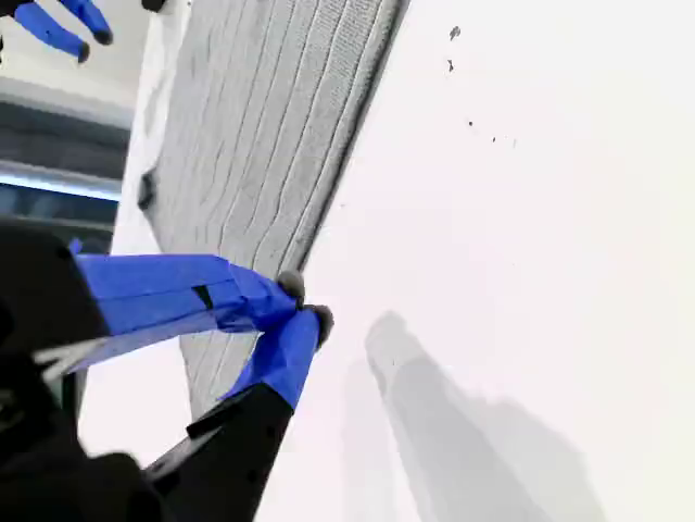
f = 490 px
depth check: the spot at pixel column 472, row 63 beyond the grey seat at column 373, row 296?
No grey seat in view.
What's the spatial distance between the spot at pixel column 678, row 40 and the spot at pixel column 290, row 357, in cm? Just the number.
10.0
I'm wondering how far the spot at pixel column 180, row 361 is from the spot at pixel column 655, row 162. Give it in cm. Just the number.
28.4
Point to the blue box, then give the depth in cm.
Not in the image.
